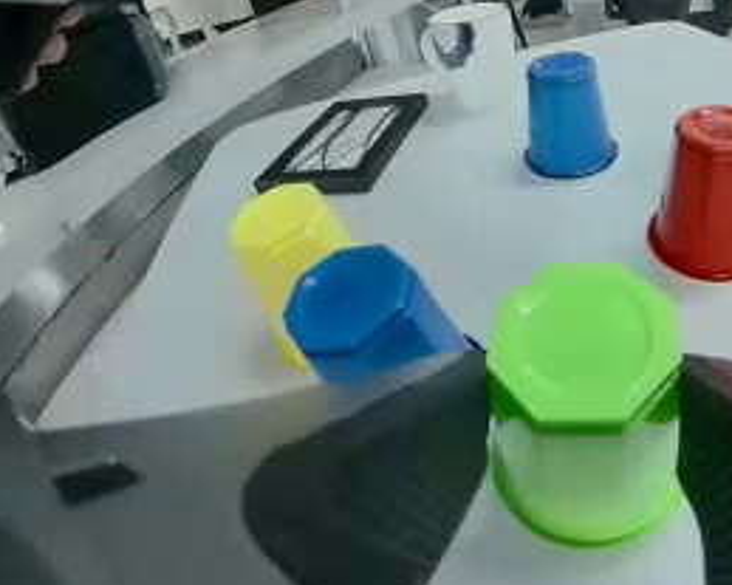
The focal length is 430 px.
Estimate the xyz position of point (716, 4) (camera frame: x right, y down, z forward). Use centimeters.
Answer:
(109.2, -93.8, 85.1)

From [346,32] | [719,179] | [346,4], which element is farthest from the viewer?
[346,4]

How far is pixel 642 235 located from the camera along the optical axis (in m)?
0.21

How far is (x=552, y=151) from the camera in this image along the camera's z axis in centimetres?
25.9

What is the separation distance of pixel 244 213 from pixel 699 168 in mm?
219

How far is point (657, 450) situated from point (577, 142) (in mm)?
215

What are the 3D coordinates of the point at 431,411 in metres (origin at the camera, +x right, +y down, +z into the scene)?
(0.013, 0.026, 0.098)

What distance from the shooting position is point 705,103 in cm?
25.8

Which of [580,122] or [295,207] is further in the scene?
[580,122]

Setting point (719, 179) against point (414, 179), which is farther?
point (414, 179)

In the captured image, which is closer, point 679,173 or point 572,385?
point 572,385

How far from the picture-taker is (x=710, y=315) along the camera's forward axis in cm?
16.3

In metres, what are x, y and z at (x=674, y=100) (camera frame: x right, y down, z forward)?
(0.258, -0.161, 0.277)

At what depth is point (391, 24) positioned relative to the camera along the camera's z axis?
75.12 inches

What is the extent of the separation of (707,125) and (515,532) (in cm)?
19.4

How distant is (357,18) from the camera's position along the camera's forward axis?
1043 mm

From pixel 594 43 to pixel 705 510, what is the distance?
20.39 inches

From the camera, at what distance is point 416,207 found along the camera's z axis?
311mm

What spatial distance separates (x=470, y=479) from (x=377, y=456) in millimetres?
45

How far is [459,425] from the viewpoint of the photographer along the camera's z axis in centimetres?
11.0

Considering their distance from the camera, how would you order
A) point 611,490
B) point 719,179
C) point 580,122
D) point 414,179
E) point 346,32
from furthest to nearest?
point 346,32 > point 414,179 > point 580,122 > point 719,179 > point 611,490

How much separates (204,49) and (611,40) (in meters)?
1.22

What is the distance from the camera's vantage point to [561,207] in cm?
25.3
